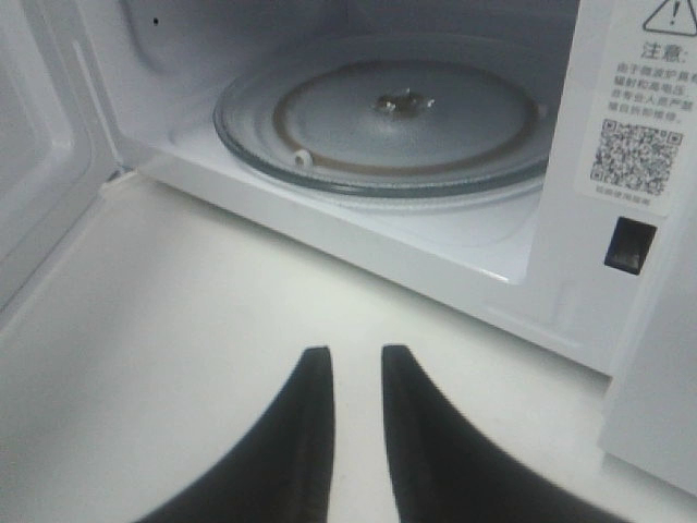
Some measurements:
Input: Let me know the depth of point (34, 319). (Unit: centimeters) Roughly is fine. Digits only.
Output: 29
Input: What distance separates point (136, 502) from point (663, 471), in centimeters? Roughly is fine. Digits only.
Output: 19
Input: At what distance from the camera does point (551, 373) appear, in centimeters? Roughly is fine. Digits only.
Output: 25
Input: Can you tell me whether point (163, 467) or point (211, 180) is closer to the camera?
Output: point (163, 467)
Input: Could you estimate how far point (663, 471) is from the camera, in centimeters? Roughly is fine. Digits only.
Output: 18
